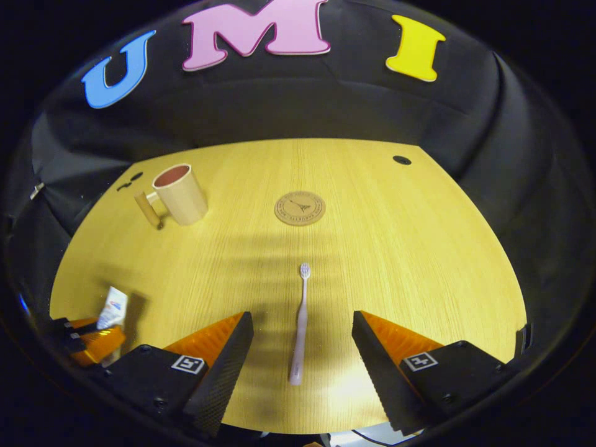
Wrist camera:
* **depth at the wooden desktop near (x=404, y=248):** 291 mm
* **farther item, the point at (x=228, y=167) vs the pink toothbrush near (x=300, y=323):** the point at (x=228, y=167)
* **spatial distance the pink toothbrush near (x=300, y=323) to the cup near (x=180, y=194):** 288 mm
* **the point at (x=288, y=351) range from camera:** 192 mm
* **measured depth of the cup near (x=180, y=194):** 291 mm
